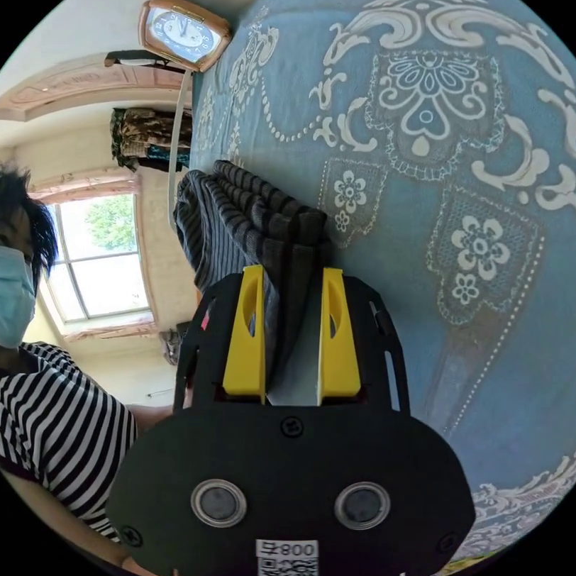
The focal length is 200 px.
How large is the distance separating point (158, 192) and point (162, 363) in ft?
8.98

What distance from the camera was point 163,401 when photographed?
2483 millimetres

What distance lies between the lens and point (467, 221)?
0.08 meters

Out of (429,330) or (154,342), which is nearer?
(429,330)

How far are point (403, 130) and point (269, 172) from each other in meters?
0.17

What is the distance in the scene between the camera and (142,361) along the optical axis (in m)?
2.83

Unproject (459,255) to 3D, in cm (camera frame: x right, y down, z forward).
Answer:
(9.5, -1.6, 8.4)

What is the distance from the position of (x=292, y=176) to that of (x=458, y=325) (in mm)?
198

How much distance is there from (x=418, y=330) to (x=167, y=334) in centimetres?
382.3

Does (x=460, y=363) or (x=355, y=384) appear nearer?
(x=355, y=384)

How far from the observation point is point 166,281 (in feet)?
9.11

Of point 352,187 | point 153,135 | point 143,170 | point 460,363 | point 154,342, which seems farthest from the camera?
point 154,342

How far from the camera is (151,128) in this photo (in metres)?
1.09

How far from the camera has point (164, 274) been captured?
2.71m

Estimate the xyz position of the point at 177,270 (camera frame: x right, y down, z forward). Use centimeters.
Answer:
(-169.8, -24.4, 278.5)

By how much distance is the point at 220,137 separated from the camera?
356mm

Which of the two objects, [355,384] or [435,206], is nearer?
[355,384]

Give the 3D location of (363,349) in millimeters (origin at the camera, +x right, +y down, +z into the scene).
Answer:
(29, 24, 73)

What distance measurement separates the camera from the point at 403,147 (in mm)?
95

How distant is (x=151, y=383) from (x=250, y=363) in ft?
12.21

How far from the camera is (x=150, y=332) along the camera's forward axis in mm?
2914

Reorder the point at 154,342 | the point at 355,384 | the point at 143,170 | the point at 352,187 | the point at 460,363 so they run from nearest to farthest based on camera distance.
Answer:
1. the point at 355,384
2. the point at 460,363
3. the point at 352,187
4. the point at 143,170
5. the point at 154,342

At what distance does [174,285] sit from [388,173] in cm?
335.1
